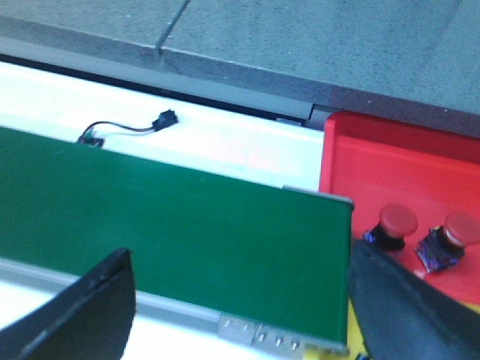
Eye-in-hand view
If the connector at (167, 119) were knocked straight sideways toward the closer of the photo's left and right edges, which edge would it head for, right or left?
left
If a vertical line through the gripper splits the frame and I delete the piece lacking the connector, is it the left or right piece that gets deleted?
right
